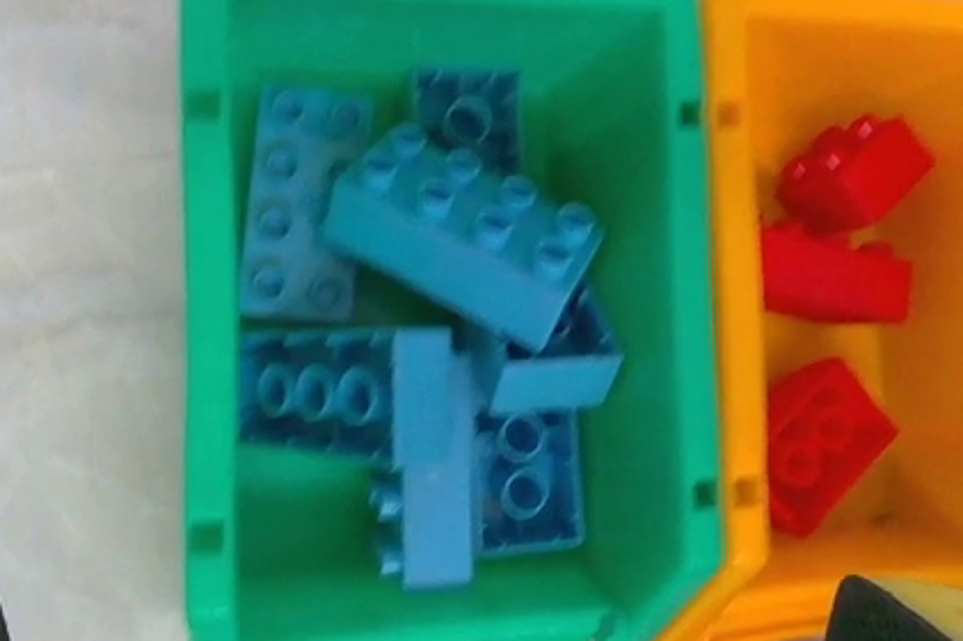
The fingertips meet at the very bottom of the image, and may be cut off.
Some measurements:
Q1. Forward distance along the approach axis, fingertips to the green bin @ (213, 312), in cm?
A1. about 9.5 centimeters

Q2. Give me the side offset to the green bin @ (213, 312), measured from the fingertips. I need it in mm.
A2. left: 41 millimeters

